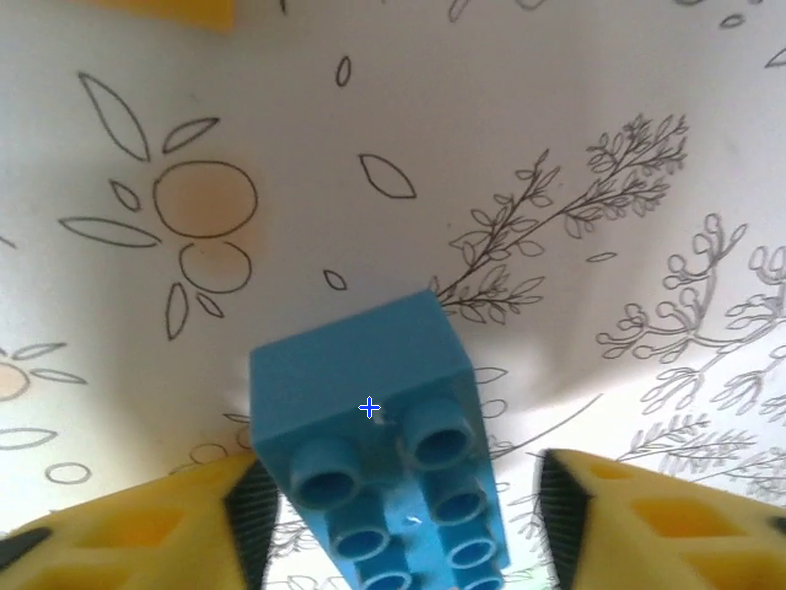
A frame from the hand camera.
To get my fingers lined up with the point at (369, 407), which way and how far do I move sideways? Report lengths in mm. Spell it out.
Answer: left: five millimetres
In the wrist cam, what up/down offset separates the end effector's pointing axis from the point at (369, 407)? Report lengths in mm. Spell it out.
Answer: up: thirty-one millimetres
